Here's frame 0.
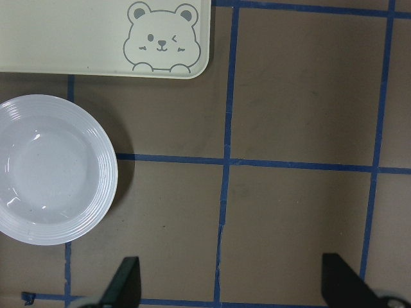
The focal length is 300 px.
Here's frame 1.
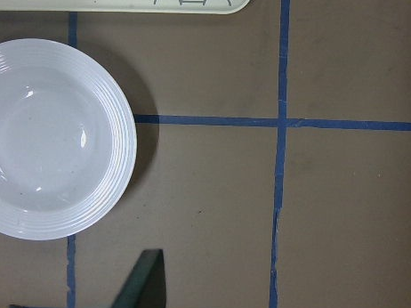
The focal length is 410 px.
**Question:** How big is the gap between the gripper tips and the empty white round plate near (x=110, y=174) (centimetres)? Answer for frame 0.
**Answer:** 32.8 cm

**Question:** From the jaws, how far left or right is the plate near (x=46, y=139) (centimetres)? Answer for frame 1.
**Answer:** left: 25.8 cm

